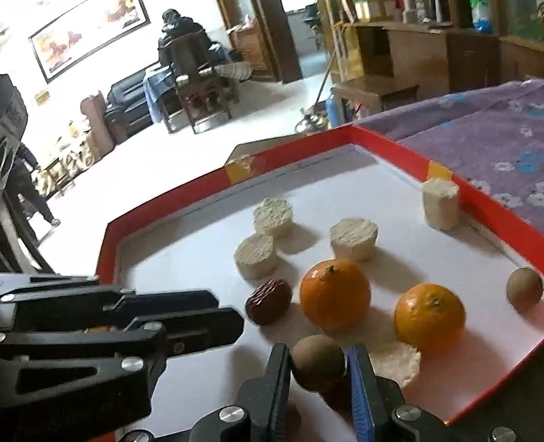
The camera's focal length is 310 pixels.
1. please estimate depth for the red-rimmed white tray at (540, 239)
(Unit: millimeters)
129 millimetres from the camera.
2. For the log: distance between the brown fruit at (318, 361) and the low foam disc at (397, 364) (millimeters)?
Straight line: 37 millimetres.
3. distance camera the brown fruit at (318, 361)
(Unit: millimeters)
Maybe 103 millimetres.
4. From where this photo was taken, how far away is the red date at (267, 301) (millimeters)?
It's 157 millimetres away.
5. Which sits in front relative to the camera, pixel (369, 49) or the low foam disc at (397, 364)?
The low foam disc at (397, 364), by the look of it.
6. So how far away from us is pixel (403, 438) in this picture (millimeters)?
I'd say 60 millimetres.
